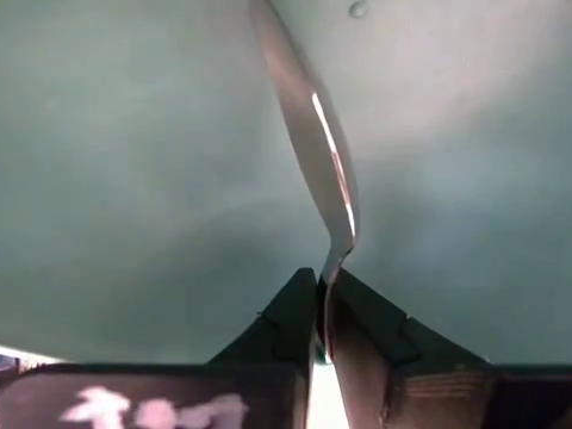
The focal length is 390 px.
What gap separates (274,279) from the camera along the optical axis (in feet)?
0.38

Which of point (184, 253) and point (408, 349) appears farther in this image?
point (184, 253)

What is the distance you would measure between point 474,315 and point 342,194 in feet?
0.20

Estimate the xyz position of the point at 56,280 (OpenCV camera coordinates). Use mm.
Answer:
(-55, 16, 91)

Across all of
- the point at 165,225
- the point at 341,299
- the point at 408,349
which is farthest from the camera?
the point at 165,225

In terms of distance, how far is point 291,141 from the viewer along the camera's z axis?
114 mm

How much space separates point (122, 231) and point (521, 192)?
0.416ft

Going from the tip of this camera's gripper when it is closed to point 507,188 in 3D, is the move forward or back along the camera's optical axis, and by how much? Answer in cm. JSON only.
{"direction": "forward", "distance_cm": 2.0}

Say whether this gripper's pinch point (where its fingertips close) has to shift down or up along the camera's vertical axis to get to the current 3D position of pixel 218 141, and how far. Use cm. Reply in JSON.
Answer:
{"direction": "up", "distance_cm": 4.0}

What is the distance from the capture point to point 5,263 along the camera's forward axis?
0.284 feet

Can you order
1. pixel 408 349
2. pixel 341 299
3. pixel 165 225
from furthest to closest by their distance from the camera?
1. pixel 165 225
2. pixel 341 299
3. pixel 408 349

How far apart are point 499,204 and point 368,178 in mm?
46

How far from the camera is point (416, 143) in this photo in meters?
0.12

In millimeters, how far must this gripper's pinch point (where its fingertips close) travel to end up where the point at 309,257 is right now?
11

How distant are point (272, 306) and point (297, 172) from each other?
0.168ft

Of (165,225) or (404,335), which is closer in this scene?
(404,335)

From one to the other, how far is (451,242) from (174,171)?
90mm

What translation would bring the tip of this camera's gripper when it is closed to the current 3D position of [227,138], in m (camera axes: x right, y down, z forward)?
(-0.026, -0.041, 0.000)

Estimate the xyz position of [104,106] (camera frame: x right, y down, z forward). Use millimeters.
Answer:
(-46, -27, 97)

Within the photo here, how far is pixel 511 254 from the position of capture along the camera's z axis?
0.419ft

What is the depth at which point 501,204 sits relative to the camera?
130 mm

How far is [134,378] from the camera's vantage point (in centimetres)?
3.4

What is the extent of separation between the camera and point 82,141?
0.315 feet

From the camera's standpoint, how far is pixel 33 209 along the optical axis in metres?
0.09

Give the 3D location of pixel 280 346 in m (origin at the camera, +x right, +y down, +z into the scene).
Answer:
(-0.001, 0.021, 0.062)

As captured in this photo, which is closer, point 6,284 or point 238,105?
point 6,284
